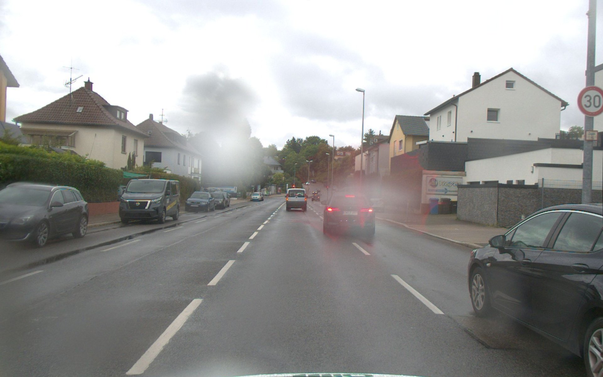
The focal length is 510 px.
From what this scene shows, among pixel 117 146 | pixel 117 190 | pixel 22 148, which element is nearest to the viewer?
pixel 22 148

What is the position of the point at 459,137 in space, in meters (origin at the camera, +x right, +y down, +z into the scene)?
(13.05, -3.88, 43.32)

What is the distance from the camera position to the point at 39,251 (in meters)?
12.2

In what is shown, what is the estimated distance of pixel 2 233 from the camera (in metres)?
11.5

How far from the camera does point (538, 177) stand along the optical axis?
2246 centimetres

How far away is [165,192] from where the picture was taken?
908 inches

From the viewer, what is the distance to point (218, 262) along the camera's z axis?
36.1 feet

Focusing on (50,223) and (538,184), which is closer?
(50,223)

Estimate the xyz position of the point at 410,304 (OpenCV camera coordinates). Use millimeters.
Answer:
(1464, 1589, 7109)

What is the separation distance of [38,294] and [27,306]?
79cm

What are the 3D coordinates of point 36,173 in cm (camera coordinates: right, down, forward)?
(-1005, -42, 1886)

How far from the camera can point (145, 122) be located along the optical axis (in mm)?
69332

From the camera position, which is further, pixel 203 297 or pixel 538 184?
pixel 538 184

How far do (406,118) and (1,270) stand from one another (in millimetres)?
63976

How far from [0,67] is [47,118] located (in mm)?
17482

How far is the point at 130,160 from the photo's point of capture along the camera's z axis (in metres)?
43.9

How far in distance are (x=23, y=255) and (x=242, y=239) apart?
21.5 ft

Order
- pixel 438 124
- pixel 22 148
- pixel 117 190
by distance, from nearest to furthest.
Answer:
pixel 22 148 < pixel 117 190 < pixel 438 124

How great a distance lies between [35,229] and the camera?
40.2ft

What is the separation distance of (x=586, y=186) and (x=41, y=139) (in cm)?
4168

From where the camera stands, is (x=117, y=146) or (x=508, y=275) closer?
(x=508, y=275)

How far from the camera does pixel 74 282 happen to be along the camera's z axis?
27.9ft

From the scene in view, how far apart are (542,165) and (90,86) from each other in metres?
41.4
